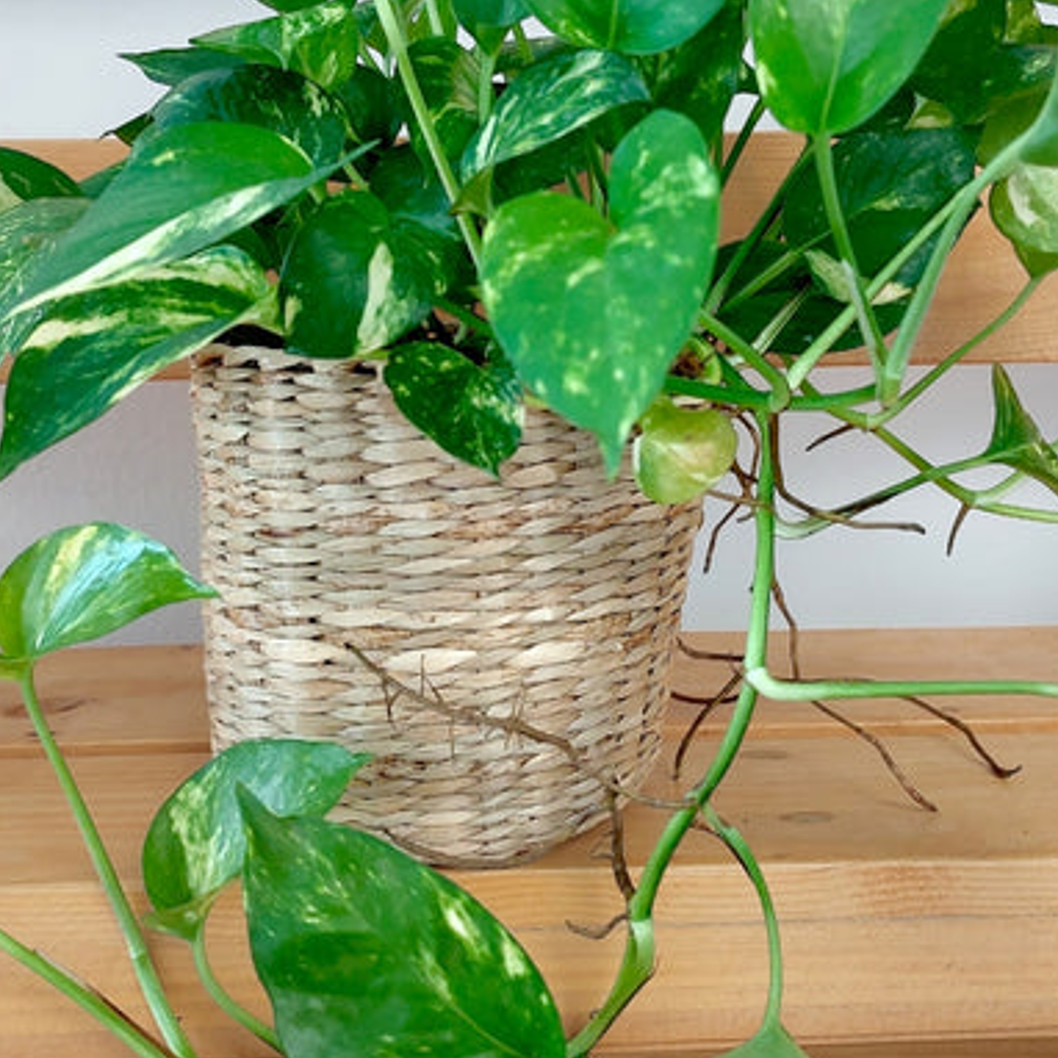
1. depth from camera for the pale green stem at column 718, row 768
Answer in centimetres.
I'd say 93.3 centimeters.
2. How far from the camera would you say the woven basket at column 430, row 607 is? Answer in centimetres.
Maybe 101.0 centimeters.
3. Distance to the spot at column 1009, row 840 exceeds distance to the spot at column 170, row 214 by how much? Answer in centimetres.
Approximately 29.5 centimeters.
4. What's the depth of the spot at column 272, row 696 in this frame? Answer in centimetres.
103.8 centimeters or so.
5. What depth does the camera see the spot at column 242, row 685 at? Answer in centimetres.
Somewhere near 104.9 centimeters.
